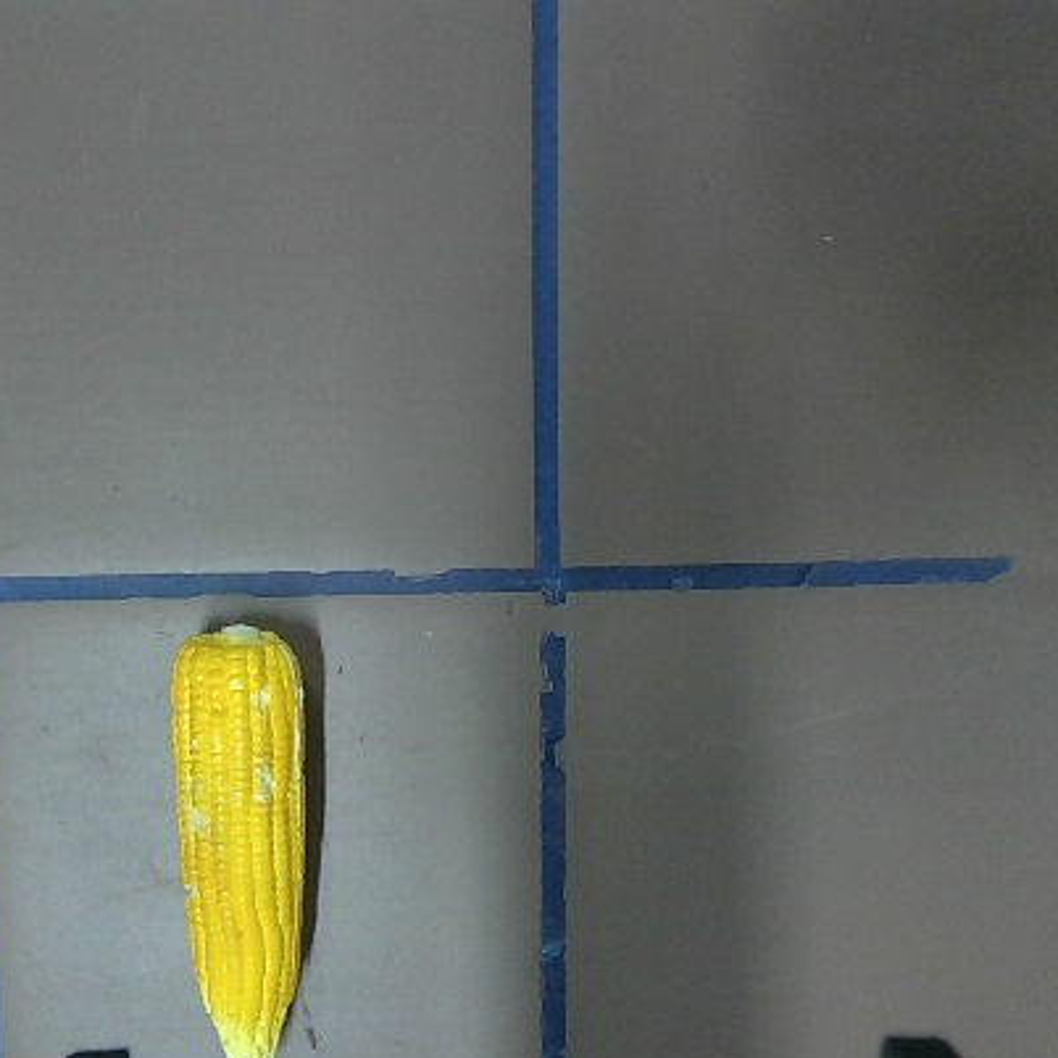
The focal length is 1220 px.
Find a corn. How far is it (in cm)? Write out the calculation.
Pixel: (232, 677)
Endpoints: (182, 856), (303, 853)
Span in the image = √((303 − 182)² + (856 − 853)²) = 121 px
Actual span ≈ 4.6 cm
Distance = focal length × actual span / span in the image = 1220 × 4.6 / 121 = 46.4 cm
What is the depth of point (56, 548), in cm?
48.8
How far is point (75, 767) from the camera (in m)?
0.501
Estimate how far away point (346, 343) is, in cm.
47.6
